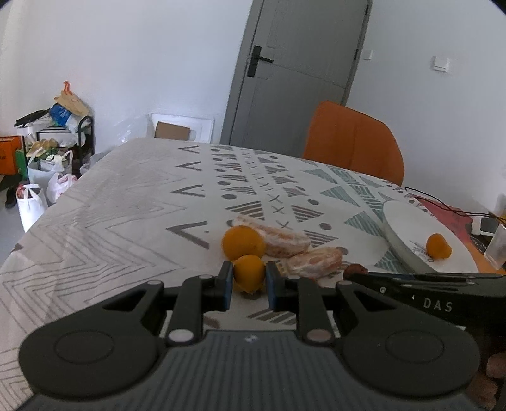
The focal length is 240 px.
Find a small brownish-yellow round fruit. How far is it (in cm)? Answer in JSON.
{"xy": [241, 240], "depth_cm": 19.7}
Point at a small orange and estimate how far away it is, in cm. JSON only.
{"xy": [438, 248], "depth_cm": 27.5}
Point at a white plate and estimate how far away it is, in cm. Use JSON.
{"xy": [408, 227], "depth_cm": 33.8}
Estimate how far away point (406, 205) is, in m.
0.358
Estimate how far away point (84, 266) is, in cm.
15.9
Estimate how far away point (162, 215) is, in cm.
24.0
